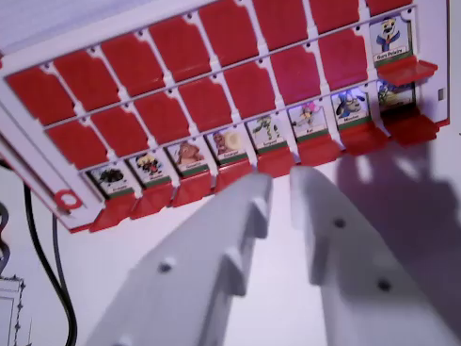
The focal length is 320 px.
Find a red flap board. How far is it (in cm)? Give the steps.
Location: (233, 32)
Opposite edges: (218, 1), (241, 59)
Size in the image = sqrt((241 - 218)^2 + (59 - 1)^2) = 62 px
True size ≈ 3.5 cm
Distance = focal length * true size / size in the image = 320 * 3.5 / 62 = 18.1 cm
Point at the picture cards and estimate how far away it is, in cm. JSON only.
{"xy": [269, 130], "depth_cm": 23.8}
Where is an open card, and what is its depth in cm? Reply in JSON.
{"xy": [391, 38], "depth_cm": 20.7}
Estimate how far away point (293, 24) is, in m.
0.191
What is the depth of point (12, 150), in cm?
22.3
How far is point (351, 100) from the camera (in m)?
0.226
